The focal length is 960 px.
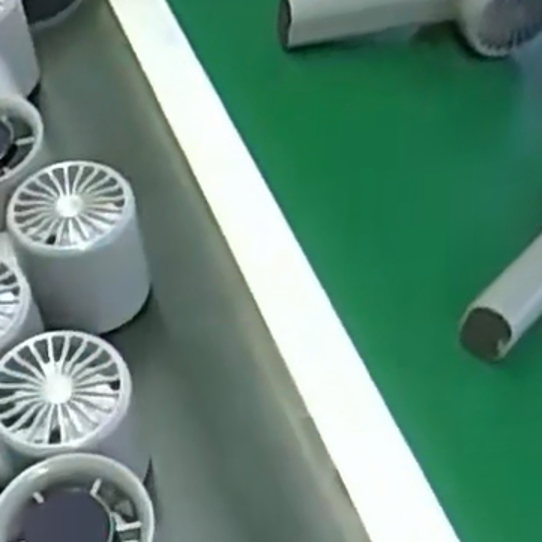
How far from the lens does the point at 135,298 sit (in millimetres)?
456

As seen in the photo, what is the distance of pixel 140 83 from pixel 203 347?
180mm

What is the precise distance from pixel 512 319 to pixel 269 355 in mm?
105

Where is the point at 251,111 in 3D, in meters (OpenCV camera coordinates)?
(-0.017, -0.126, 0.783)

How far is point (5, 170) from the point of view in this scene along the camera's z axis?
1.356 feet

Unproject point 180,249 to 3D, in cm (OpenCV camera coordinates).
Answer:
(-4.5, -1.0, 47.4)

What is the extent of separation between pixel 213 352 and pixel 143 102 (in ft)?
0.559

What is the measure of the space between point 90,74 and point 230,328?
197mm

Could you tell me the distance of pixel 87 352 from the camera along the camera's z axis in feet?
1.158

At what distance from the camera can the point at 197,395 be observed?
0.423m

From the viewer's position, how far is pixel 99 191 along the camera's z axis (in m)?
0.410

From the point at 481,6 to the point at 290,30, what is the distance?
0.112 m

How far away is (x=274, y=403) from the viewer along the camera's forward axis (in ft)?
1.350

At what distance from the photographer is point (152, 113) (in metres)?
0.530

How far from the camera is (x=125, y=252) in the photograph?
0.443m

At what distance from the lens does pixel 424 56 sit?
2.210ft

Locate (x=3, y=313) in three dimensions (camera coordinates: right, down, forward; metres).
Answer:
(-0.105, 0.016, 0.367)

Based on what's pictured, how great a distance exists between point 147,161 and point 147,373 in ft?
0.416
